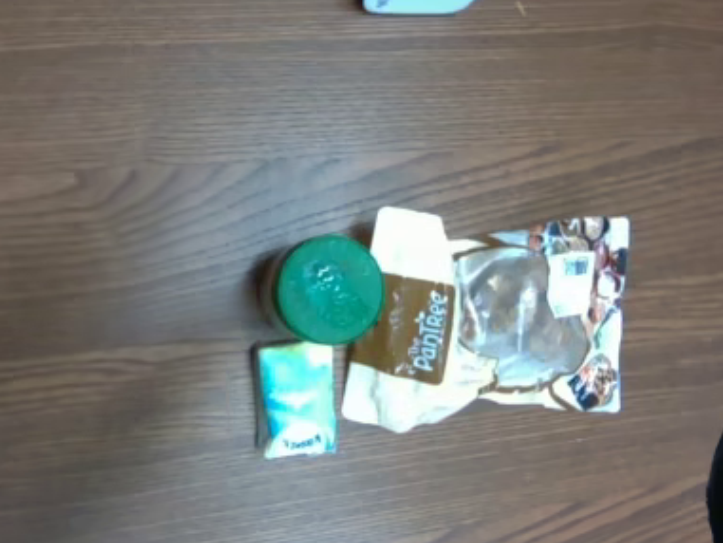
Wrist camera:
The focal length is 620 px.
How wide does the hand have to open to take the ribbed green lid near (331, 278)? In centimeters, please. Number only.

6.4

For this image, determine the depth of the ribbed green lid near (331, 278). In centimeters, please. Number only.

37.0

